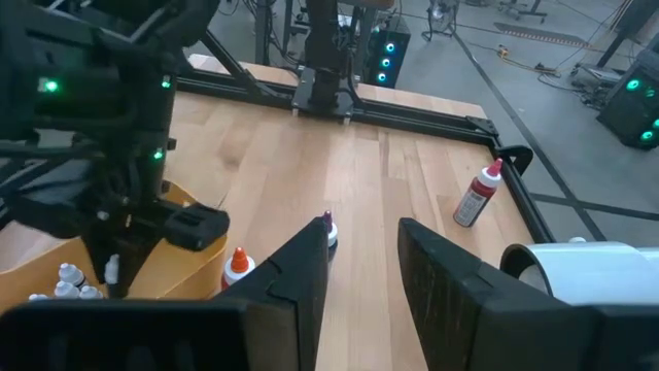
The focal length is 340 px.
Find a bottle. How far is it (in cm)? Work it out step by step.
Location: (486, 181)
Opposite edges: (461, 225), (499, 159)
Span in pixels = sqrt((499 - 461)^2 + (225 - 159)^2) = 76 px
Physical span: about 11.6 cm
Depth = focal length * physical span / span in pixels = 340 * 11.6 / 76 = 51.9 cm
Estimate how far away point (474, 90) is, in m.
3.17
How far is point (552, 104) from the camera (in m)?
3.22
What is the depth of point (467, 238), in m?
0.50
